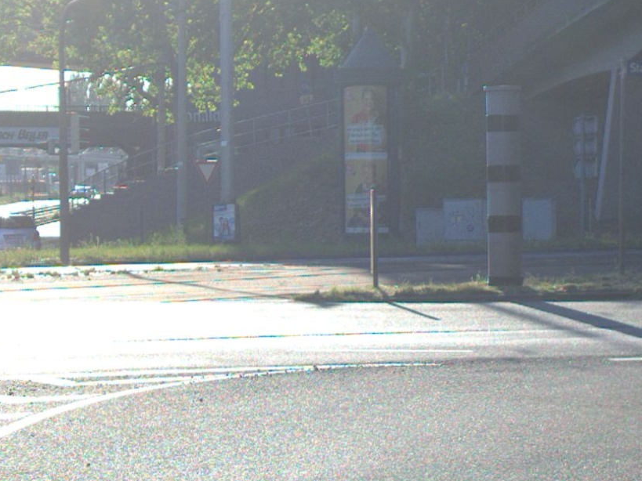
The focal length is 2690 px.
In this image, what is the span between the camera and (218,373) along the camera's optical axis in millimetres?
20626

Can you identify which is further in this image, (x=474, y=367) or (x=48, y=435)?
(x=474, y=367)

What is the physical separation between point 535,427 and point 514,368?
4.64 meters

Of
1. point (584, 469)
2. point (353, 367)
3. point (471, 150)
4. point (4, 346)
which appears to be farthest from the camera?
point (471, 150)

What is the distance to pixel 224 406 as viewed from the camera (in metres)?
17.9

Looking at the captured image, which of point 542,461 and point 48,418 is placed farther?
point 48,418

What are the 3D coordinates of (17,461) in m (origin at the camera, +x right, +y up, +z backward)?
(-1.63, -1.18, -14.37)

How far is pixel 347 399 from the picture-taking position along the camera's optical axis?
18.5m

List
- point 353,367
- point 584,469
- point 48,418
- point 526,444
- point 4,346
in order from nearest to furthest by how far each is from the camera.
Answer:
point 584,469 → point 526,444 → point 48,418 → point 353,367 → point 4,346

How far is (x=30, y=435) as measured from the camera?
15.8 m

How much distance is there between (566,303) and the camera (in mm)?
30502

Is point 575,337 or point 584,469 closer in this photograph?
point 584,469

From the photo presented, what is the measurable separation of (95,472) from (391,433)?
2694 millimetres

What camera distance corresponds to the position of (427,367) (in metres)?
21.4

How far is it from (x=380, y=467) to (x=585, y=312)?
48.4 feet

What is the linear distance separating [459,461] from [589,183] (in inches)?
2419

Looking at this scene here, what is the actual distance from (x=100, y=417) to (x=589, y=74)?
6050 cm

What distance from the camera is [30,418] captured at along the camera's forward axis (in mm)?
16822

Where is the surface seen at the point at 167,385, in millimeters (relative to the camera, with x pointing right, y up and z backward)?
(-1122, -1054, -19547)

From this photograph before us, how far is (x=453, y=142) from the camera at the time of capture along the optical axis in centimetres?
7549

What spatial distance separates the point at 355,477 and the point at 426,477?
0.37 metres

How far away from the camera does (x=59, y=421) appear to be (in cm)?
1675

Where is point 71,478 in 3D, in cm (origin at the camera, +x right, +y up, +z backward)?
(-126, -120, -1360)
